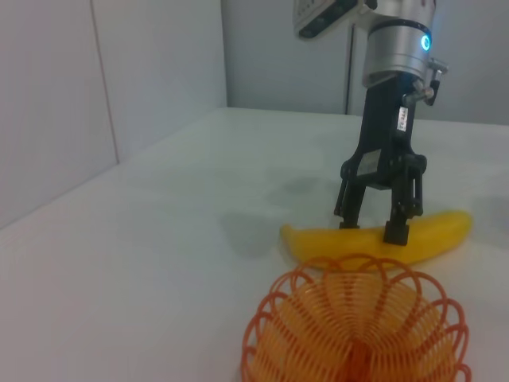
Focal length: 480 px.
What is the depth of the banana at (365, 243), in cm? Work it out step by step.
True size ~ 17.0 cm
Opposite edges: (289, 250), (468, 234)
Size in pixels = sqrt((468 - 289)**2 + (250 - 234)**2) = 180 px
Depth = focal length * true size / size in pixels = 480 * 17.0 / 180 = 45.3 cm
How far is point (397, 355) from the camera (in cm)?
31.9
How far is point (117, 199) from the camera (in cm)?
59.7
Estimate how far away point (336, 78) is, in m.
0.91
